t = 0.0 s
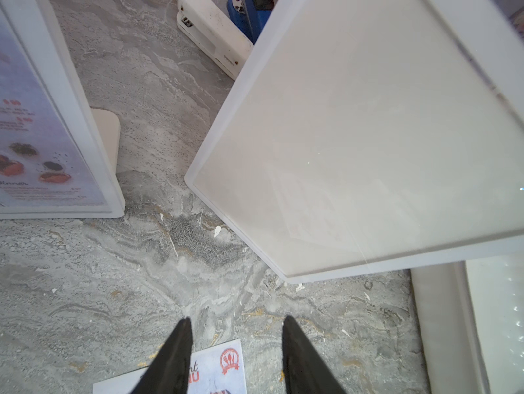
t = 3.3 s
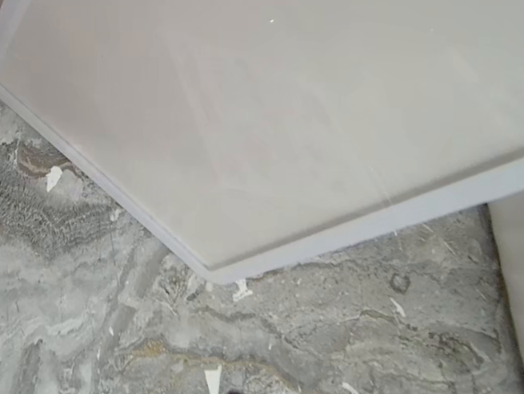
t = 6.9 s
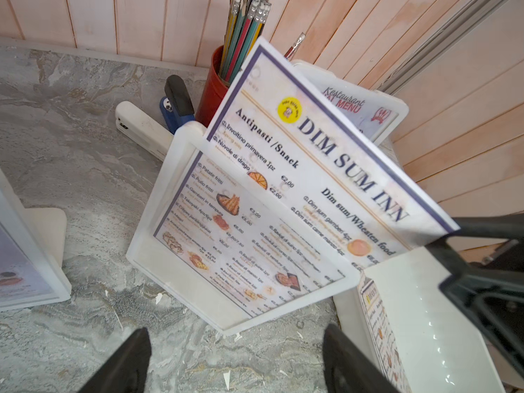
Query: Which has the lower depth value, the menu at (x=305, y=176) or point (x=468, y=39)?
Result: menu at (x=305, y=176)
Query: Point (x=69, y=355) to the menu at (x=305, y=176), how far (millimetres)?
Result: 302
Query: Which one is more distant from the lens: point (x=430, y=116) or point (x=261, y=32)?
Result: point (x=430, y=116)
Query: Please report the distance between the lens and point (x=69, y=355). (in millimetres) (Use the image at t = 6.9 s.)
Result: 230
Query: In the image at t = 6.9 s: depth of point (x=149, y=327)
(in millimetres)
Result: 273
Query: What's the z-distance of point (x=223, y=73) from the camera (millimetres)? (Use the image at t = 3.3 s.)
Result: 183
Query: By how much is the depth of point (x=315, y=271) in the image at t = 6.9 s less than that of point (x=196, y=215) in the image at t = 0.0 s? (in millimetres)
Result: 46
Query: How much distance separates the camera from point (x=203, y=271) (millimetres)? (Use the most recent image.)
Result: 239
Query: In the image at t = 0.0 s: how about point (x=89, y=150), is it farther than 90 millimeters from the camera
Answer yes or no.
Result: Yes
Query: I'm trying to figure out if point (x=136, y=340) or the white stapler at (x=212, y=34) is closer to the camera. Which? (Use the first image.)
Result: point (x=136, y=340)
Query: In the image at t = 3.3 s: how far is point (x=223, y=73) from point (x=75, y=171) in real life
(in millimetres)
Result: 124
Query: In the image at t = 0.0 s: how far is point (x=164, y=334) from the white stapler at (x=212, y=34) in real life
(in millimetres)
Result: 304
